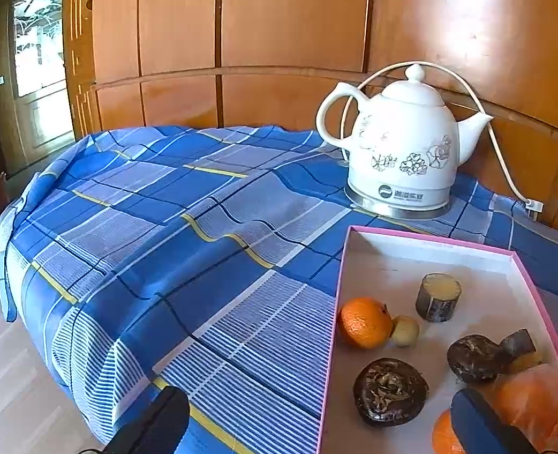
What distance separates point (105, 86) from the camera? It's roughly 108.7 centimeters from the lens.
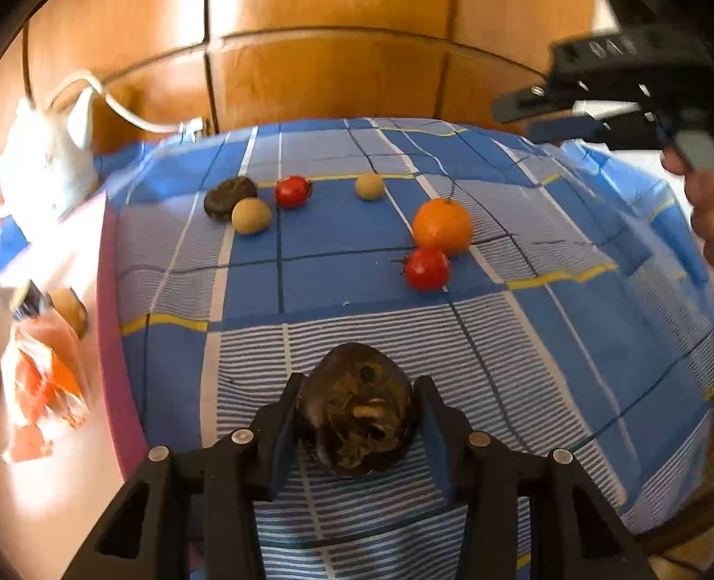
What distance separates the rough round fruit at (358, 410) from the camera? It's roughly 8.7 centimeters from the lens.
